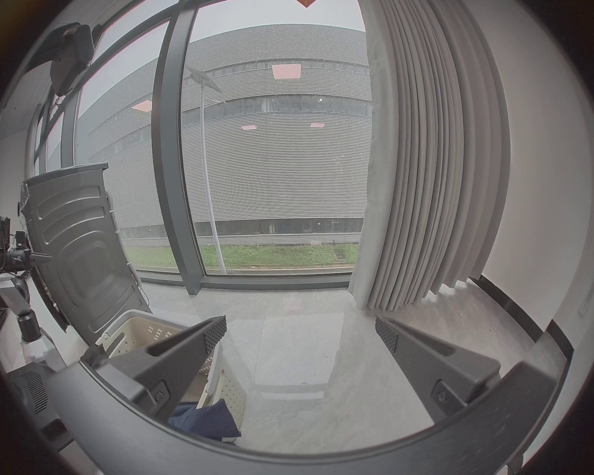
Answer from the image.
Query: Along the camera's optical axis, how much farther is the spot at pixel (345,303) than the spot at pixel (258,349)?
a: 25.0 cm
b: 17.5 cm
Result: a
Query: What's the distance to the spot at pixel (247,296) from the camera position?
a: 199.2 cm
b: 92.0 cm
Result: b
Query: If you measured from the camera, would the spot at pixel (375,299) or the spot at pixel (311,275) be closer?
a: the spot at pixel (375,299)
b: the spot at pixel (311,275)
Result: a
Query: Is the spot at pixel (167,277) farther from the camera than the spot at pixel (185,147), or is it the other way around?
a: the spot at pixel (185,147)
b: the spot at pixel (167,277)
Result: b
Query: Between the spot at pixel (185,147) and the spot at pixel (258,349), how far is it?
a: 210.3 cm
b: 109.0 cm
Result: b
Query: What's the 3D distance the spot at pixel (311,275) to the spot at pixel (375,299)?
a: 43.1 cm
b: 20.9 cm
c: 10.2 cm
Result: a
